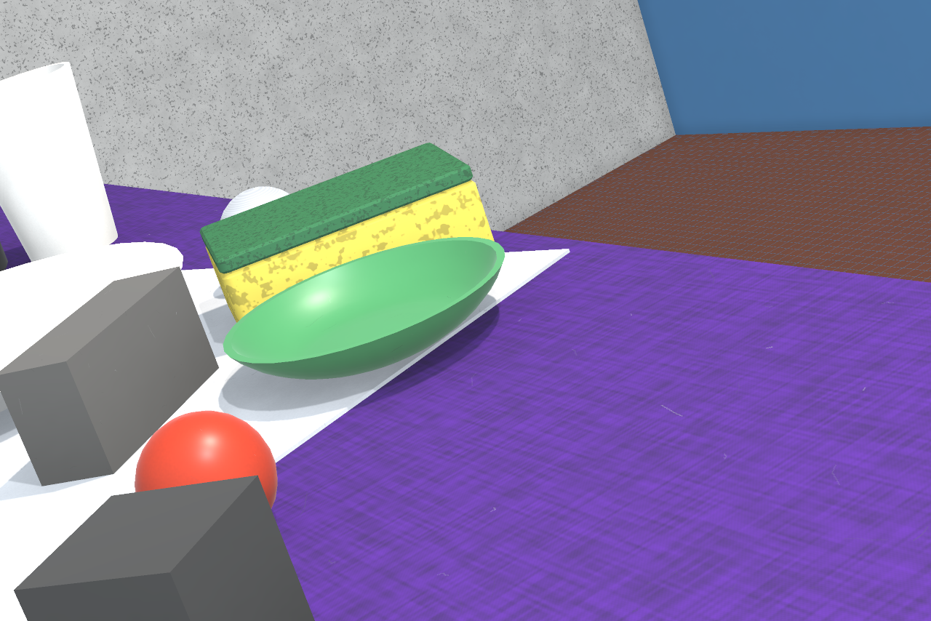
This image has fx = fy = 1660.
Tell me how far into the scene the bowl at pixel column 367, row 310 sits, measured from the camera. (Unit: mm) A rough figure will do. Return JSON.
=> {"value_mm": 622}
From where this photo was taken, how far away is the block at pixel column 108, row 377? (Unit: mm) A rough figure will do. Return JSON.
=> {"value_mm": 562}
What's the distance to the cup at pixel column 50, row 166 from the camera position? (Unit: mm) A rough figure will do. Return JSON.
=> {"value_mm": 873}
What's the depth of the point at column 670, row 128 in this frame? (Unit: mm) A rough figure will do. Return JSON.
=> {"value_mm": 4541}
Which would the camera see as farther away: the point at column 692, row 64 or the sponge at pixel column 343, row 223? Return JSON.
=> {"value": "point at column 692, row 64"}
